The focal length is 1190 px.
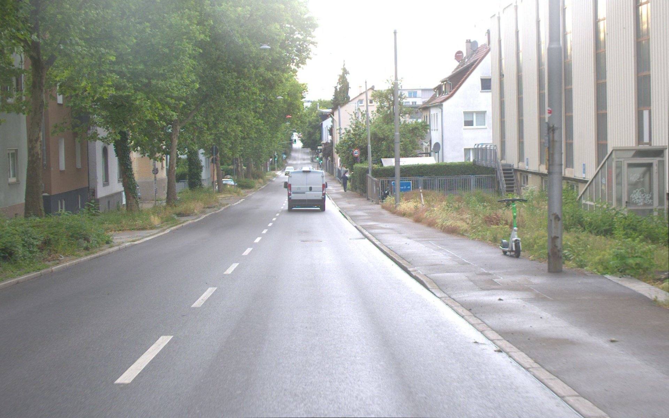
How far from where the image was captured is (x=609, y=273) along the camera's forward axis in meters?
18.5

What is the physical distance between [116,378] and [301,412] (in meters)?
2.13

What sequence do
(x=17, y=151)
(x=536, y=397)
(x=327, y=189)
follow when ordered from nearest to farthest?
(x=536, y=397), (x=17, y=151), (x=327, y=189)

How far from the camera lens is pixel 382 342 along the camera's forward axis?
11907 mm

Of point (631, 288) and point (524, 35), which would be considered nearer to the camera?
point (631, 288)

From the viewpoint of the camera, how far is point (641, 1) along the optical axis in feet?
136

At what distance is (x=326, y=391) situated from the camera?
912cm

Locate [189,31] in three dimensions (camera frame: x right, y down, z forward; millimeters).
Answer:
(-4931, -5934, 41168)

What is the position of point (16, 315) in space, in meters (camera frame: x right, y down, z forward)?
(-3.84, 1.34, 14.51)

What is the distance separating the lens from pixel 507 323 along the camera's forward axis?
1336 centimetres

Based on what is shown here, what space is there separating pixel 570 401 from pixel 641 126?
115ft

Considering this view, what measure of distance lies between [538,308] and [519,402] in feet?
19.7

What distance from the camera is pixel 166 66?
136ft

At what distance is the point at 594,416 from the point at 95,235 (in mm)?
21489

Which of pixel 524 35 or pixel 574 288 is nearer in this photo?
pixel 574 288

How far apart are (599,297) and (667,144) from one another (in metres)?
18.9

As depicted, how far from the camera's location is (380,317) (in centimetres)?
1427

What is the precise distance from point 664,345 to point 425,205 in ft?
130

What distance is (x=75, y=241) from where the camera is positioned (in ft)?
84.2

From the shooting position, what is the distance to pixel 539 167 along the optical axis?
61.5 metres

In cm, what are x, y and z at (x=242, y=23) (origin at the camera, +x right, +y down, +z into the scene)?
(-405, -813, 5399)

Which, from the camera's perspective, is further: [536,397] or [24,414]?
[536,397]

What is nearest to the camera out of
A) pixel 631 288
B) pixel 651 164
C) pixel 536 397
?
pixel 536 397
